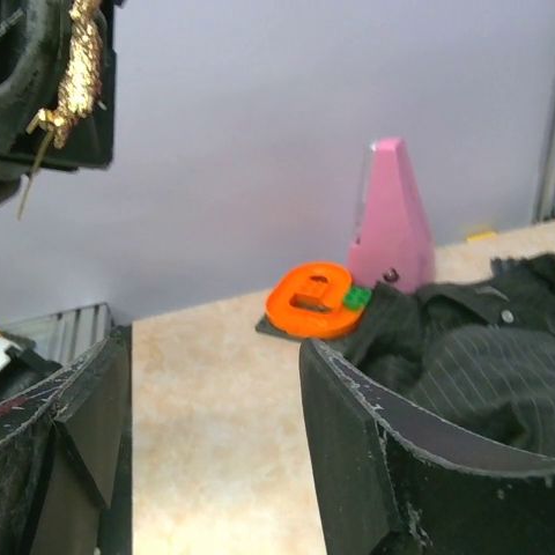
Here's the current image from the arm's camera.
the cloth near (545, 355) horizontal side vs hand:
Right.
end effector to the cloth near (545, 355) axial:
15 cm.
